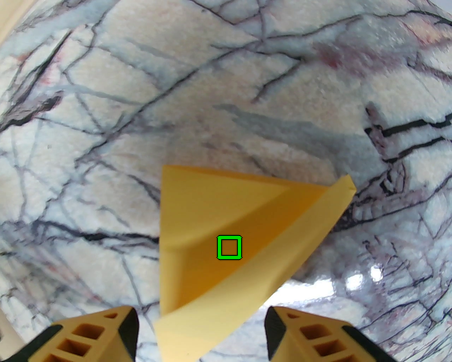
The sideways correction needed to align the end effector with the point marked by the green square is 0.009 metres right.
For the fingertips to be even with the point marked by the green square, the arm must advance 0.022 metres.
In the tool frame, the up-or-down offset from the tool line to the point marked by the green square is 0.011 metres up.
